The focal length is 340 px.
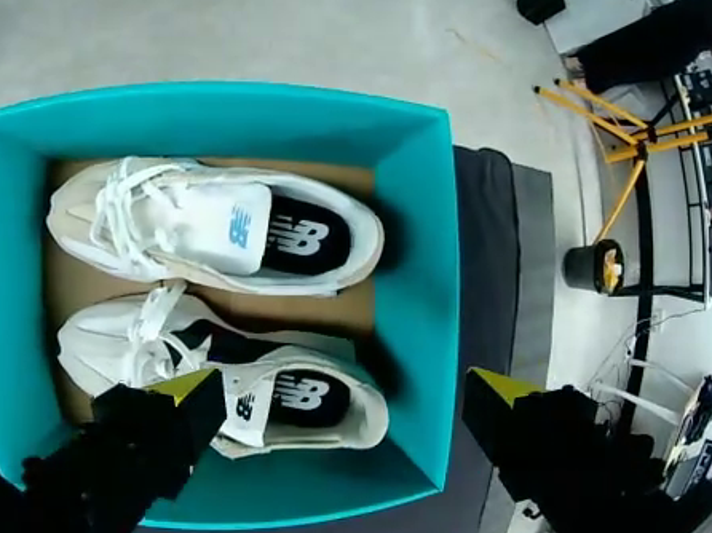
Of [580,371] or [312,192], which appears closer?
[312,192]

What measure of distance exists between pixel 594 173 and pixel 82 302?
2323 mm

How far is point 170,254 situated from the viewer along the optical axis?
0.635 ft

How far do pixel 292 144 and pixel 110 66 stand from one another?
120.1 cm

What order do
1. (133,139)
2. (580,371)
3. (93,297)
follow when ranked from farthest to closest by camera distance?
1. (580,371)
2. (93,297)
3. (133,139)

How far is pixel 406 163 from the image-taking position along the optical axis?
268 mm

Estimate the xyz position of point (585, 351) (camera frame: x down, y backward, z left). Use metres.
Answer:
(0.520, -1.608, -1.355)

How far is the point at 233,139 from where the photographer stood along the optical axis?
0.809ft

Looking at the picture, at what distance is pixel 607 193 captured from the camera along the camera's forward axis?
5.543 ft

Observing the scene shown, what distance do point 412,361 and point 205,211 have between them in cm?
19.7

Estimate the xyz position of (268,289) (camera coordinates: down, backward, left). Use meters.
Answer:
(0.016, -0.217, 0.058)

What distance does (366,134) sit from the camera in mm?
247

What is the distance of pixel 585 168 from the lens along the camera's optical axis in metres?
1.61

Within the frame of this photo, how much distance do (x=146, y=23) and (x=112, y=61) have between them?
8.17 inches

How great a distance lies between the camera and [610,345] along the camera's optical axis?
5.640 feet

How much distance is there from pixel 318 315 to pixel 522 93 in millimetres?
1720

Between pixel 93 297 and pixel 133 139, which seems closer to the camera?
pixel 133 139

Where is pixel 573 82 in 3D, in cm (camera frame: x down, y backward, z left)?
(-115.2, -156.9, -140.8)

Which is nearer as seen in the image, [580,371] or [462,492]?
[462,492]

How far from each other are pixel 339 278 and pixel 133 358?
0.538ft

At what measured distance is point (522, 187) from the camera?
0.42 meters

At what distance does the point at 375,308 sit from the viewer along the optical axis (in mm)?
336

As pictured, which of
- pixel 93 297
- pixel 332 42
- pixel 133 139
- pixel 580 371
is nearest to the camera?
pixel 133 139
